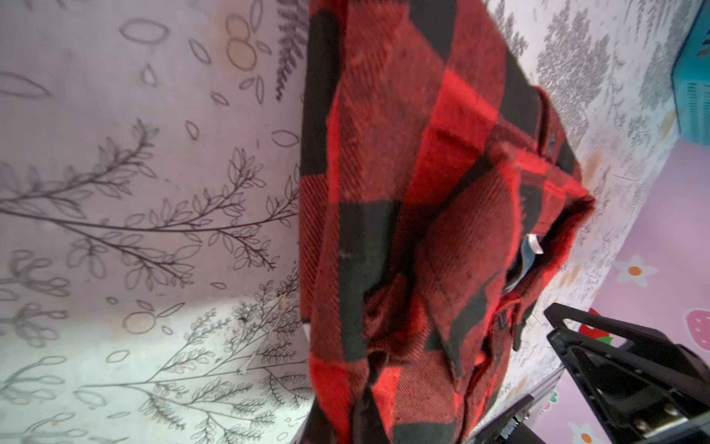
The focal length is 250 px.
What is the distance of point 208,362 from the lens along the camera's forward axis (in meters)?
0.11

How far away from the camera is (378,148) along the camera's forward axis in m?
0.06

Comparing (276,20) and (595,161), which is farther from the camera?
(595,161)

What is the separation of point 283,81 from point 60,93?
2.29 inches

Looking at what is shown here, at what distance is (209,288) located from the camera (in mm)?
98

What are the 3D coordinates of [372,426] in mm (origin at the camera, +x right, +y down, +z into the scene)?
(7, 47, 63)

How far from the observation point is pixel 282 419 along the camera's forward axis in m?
0.14

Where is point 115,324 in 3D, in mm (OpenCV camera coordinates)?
(-80, 30, 85)

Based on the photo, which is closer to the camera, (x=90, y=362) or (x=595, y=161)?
(x=90, y=362)

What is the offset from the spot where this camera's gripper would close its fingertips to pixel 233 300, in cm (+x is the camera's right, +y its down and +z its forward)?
(-4.7, -2.4, 1.1)

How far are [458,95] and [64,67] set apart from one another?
0.336 ft

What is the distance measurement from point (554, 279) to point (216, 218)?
405 mm

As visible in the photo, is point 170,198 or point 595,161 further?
point 595,161

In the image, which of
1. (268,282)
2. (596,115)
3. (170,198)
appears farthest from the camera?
(596,115)

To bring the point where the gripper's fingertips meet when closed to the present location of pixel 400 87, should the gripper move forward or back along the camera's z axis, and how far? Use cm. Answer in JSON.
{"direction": "back", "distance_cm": 3.4}

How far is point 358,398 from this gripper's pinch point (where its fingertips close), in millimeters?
23

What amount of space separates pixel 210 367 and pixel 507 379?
424mm

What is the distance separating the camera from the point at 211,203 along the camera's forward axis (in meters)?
0.09

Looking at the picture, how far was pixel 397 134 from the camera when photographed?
0.07m

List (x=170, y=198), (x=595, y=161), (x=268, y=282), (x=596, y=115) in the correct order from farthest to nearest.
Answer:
(x=595, y=161), (x=596, y=115), (x=268, y=282), (x=170, y=198)

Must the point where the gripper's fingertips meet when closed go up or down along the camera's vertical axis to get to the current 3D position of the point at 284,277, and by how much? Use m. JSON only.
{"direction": "up", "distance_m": 0.031}

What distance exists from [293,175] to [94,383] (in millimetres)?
100

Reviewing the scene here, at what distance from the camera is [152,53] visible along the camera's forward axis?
0.07 metres

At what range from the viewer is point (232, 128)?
3.30 inches

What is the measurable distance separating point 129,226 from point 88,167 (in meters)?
0.02

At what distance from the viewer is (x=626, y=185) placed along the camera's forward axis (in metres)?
0.36

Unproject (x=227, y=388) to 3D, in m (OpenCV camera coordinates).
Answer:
(-0.056, 0.070, 0.118)
